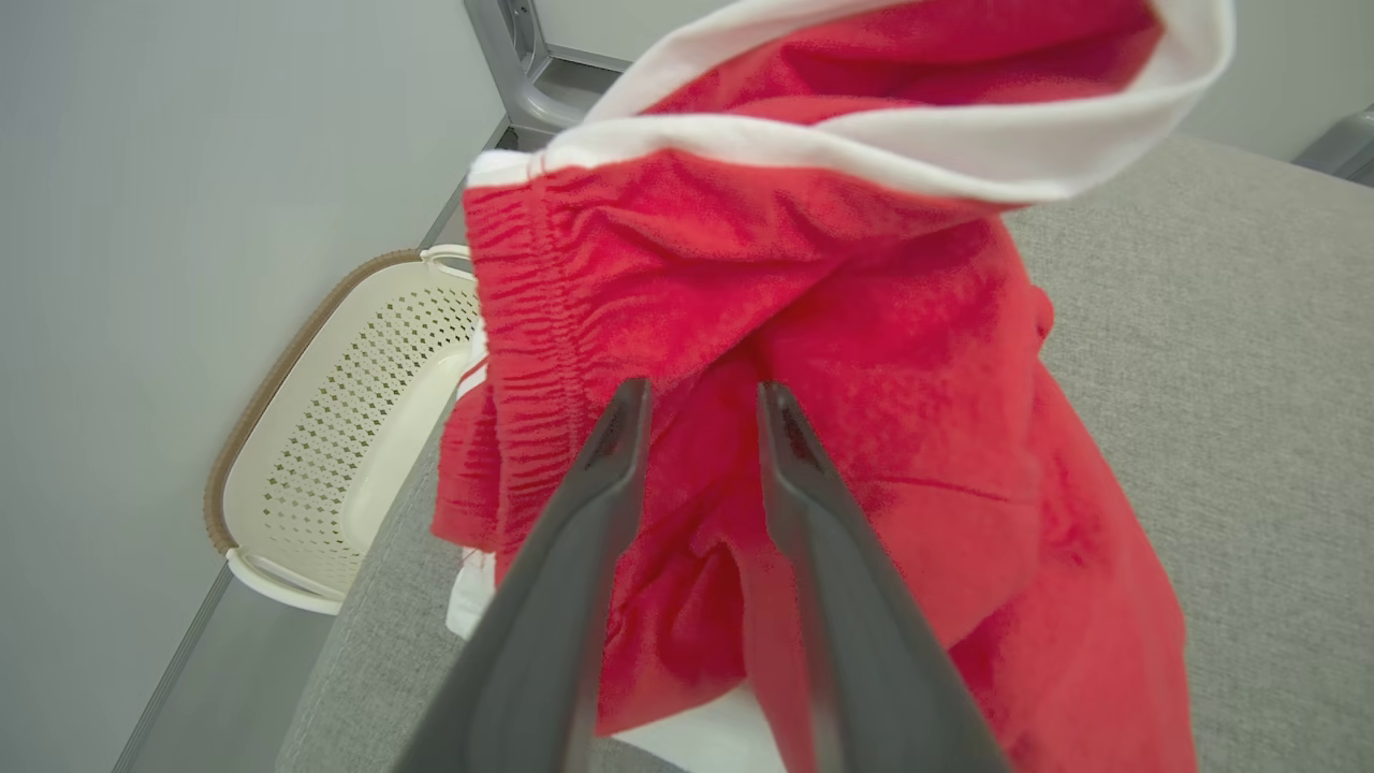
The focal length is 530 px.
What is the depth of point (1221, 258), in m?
0.230
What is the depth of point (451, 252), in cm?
50.5
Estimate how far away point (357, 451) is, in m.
0.507
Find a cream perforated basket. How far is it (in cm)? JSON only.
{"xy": [355, 393], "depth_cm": 49.6}
